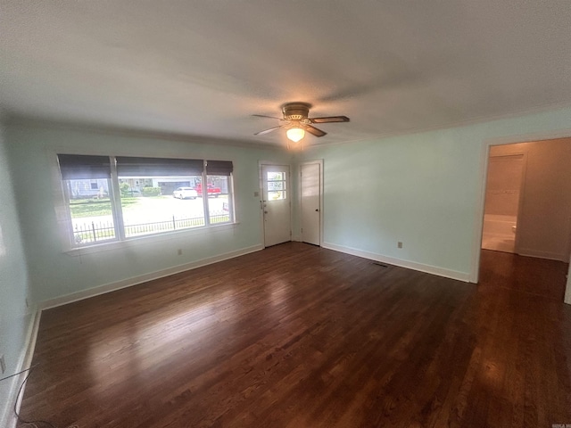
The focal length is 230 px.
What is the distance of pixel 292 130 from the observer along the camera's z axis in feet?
8.48

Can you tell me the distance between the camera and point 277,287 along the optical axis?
350cm

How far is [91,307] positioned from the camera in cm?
307

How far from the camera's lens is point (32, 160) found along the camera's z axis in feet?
9.43

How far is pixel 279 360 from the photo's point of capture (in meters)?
2.08

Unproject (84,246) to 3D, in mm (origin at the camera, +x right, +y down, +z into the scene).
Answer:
(-2849, 461, 3293)

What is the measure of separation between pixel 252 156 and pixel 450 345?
450 cm

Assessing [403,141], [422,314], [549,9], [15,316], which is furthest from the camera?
[403,141]

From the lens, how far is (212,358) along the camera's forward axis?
7.00 feet

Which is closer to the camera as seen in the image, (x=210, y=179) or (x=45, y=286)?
(x=45, y=286)

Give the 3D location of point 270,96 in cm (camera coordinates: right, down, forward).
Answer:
(-14, -113, 223)

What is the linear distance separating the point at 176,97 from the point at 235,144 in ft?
8.41

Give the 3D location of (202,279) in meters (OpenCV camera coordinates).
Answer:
(-1.38, 1.09, 3.86)

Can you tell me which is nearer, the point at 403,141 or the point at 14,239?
the point at 14,239

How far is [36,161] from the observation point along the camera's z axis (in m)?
2.90

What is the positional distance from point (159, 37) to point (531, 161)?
6137 millimetres

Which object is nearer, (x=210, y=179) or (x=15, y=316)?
(x=15, y=316)

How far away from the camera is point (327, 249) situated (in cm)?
542

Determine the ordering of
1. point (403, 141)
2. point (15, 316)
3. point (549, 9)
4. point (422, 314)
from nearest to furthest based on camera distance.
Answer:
point (549, 9) → point (15, 316) → point (422, 314) → point (403, 141)

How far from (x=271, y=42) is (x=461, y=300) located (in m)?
3.56

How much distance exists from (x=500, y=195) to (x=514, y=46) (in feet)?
20.4

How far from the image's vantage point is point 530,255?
14.9 ft

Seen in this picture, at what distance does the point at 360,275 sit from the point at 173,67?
145 inches
